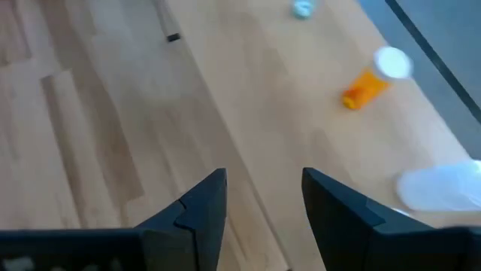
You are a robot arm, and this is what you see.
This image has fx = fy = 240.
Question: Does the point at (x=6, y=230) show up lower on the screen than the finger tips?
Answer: yes

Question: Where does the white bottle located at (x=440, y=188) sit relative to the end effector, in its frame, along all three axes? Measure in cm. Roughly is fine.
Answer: 13 to the right / 4 down / 5 forward

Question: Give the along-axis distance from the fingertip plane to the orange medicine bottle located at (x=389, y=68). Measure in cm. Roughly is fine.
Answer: 8

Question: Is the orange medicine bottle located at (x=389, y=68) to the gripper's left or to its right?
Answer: right

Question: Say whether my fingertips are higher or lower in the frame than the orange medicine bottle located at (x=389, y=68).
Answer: lower

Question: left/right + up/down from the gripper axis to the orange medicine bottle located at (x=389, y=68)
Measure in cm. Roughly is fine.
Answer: 9 to the right / 4 up

